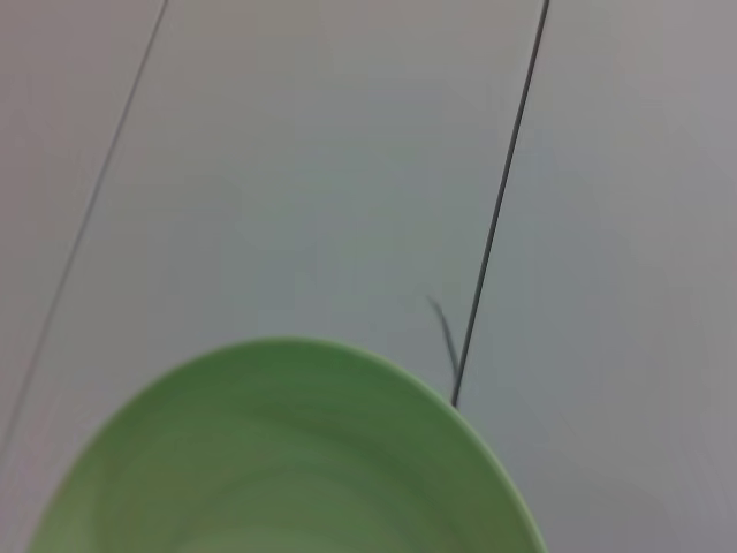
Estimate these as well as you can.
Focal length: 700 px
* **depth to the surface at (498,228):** 0.526 metres
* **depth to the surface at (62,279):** 0.669 metres
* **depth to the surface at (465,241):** 0.532 metres
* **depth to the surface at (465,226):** 0.536 metres
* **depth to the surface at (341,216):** 0.579 metres
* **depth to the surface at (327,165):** 0.599 metres
